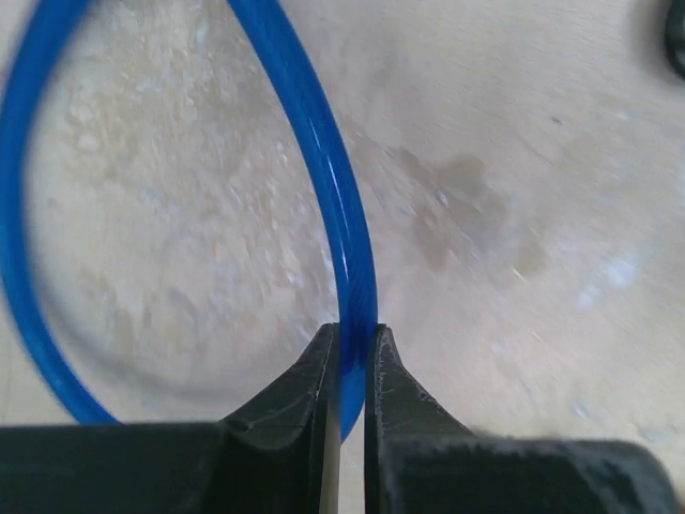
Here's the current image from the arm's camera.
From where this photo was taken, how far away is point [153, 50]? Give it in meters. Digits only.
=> 0.172
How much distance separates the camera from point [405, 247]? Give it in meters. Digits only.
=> 0.185
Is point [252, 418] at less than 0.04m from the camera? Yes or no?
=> No.
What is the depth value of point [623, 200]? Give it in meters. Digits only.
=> 0.159
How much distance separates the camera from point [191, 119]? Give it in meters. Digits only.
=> 0.180
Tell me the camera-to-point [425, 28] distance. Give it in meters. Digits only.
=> 0.150
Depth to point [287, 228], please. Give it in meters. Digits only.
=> 0.192
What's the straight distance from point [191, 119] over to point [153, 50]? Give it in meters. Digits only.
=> 0.026
